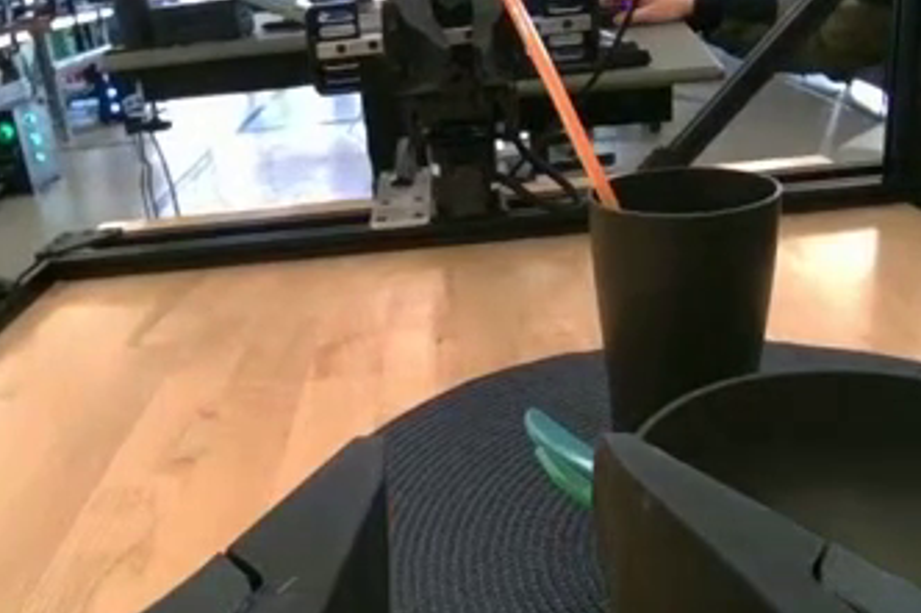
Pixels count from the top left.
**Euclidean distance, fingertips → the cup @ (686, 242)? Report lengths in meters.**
0.251

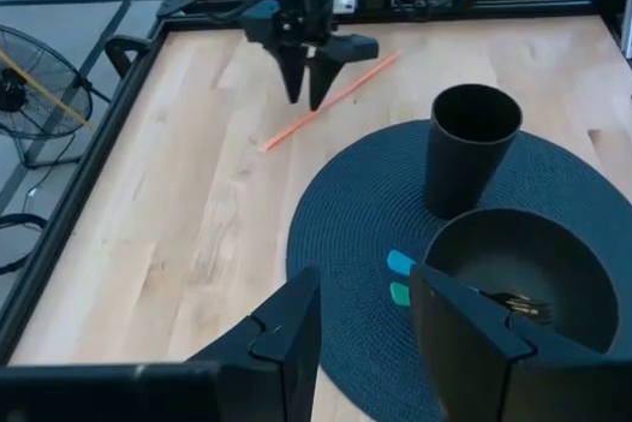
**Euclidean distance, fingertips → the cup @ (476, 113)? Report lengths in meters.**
0.315

